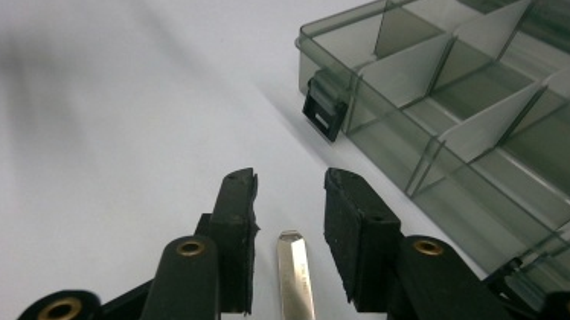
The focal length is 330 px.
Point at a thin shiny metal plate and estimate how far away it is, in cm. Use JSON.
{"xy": [297, 311], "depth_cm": 12.7}
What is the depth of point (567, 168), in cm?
15.0
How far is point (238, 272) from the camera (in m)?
0.062
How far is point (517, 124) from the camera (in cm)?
15.9
